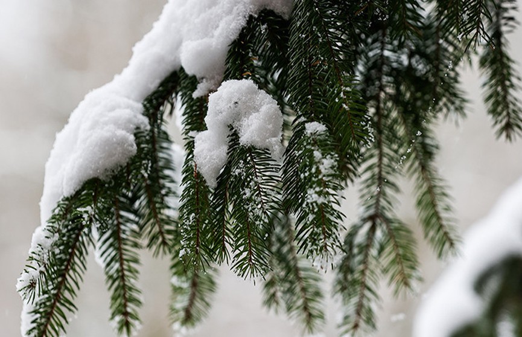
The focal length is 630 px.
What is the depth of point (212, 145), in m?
0.339
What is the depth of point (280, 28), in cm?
36.0
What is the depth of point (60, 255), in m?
0.376
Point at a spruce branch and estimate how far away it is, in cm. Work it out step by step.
Position in the image: (292, 278)
Opposite edges: (274, 218), (309, 333)
Size in the image = √((309 − 274)² + (333 − 218)²) = 120 px
Actual size ≈ 9.5 cm
Distance = focal length × actual size ÷ size in the image = 630 × 9.5 ÷ 120 = 49.9 cm
